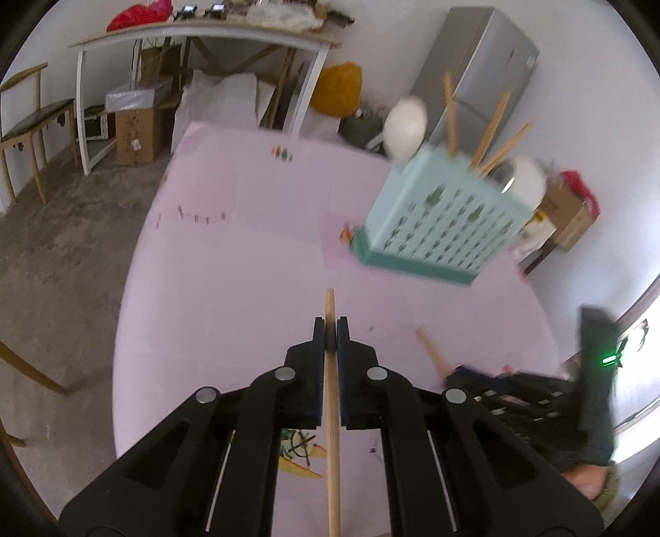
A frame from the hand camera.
the spot at pixel 294,78 behind the spot at pixel 225,238 (depth):
1.14 m
the spot at pixel 463,236 behind the light wooden chopstick @ 332,412 (depth):
0.15 m
the spot at pixel 415,77 behind the spot at pixel 226,329 (depth):
1.50 m
viewer distance to the spot at pixel 395,346:
0.22 m
viewer distance to the spot at pixel 246,281:
0.21 m
